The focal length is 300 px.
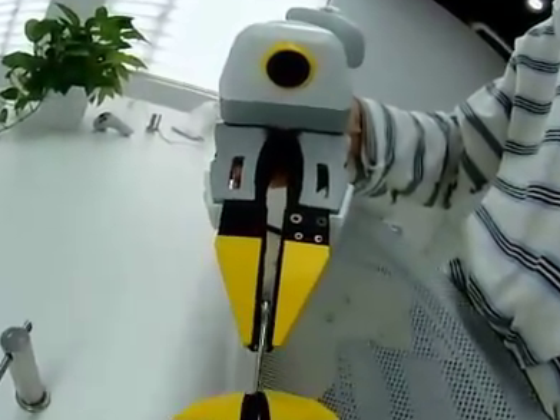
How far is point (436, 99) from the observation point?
7.744 ft

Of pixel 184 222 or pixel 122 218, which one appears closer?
pixel 122 218

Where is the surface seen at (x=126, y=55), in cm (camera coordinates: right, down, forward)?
(-37.9, -42.4, 64.9)

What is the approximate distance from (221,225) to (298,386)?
19.6cm

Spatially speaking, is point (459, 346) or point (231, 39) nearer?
point (459, 346)

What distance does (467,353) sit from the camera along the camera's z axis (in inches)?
6.89

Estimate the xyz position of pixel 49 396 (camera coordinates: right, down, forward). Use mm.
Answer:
(-156, 120, 132)

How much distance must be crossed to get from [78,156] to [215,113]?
92.0 cm

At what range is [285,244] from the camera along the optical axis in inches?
5.32

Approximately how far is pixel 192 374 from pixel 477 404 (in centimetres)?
22.1

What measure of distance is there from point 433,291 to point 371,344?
71 mm

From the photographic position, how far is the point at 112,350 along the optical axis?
19.7 cm

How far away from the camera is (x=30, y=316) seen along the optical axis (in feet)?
0.591

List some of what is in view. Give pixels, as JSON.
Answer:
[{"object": "mesh chair", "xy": [416, 399]}, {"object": "cotter pin", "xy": [258, 359]}]

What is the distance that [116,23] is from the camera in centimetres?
61.1

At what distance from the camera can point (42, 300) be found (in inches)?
7.92

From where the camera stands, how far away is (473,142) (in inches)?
12.08

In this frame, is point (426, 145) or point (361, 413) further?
point (426, 145)
